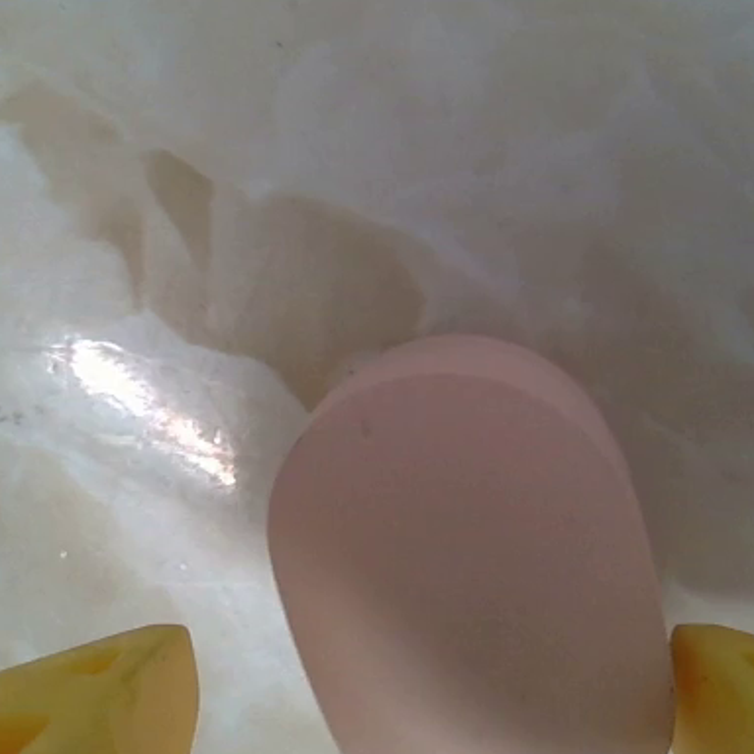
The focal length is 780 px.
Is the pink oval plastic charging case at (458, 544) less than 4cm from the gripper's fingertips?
yes
